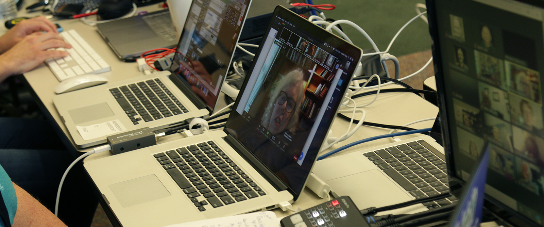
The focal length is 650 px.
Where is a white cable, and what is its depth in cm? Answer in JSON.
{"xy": [403, 78], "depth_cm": 145.9}
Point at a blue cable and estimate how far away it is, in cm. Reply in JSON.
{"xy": [372, 139], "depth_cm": 122.6}
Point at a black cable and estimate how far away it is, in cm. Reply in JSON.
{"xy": [378, 125], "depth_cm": 128.5}
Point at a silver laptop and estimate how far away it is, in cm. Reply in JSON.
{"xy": [140, 33], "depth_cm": 172.4}
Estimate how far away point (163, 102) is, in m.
1.38
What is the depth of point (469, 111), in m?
0.94
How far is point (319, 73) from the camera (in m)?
1.04
